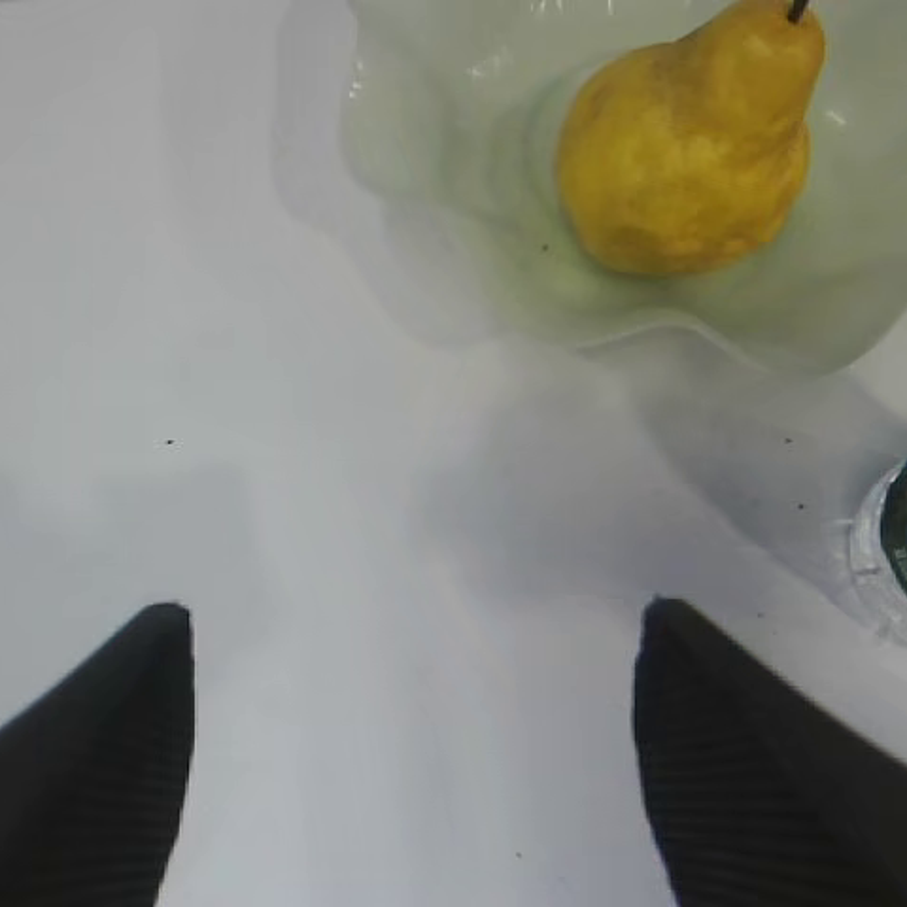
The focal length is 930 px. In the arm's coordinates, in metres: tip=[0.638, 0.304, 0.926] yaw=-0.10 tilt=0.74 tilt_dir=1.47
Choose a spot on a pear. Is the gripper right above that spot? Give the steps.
Pear: pixel (690, 150)
Going straight down, the gripper lands at: (406, 735)
Gap right in the image: about 0.079 m
Gap up in the image: about 0.153 m
Image right, in the arm's axes = (cos(yaw), sin(yaw)) = (cos(-0.10), sin(-0.10)) = (0.995, -0.100)
Image up, in the arm's axes = (-sin(yaw), cos(yaw)) = (0.100, 0.995)
Move = gap right * image right + gap up * image up = 0.079 * (0.995, -0.100) + 0.153 * (0.100, 0.995) = (0.094, 0.144) m
Target = tip + move = (0.638, 0.304) + (0.094, 0.144) = (0.732, 0.448) m
Distance to move = sqrt(0.094^2 + 0.144^2) = 0.172 m
Lined up (within 0.02 m)? 0.172 >= 0.02, so no
